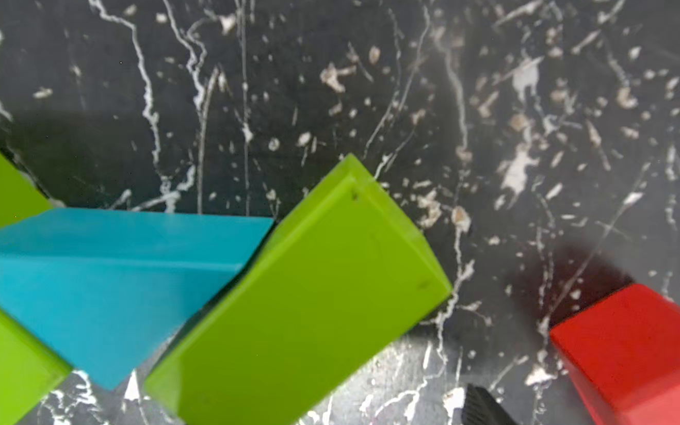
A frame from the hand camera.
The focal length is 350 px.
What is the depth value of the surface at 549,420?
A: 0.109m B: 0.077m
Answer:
A: 0.109m
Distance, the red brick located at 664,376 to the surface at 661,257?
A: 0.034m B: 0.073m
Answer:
A: 0.034m
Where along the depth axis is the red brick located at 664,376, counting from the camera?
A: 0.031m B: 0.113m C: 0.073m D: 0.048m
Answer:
C: 0.073m
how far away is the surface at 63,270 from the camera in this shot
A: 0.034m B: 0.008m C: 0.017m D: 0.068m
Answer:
D: 0.068m
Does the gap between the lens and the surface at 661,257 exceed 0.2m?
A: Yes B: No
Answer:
B: No
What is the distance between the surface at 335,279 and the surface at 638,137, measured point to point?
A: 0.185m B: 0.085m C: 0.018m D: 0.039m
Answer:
B: 0.085m
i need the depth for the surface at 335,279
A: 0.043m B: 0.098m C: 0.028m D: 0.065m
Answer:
D: 0.065m
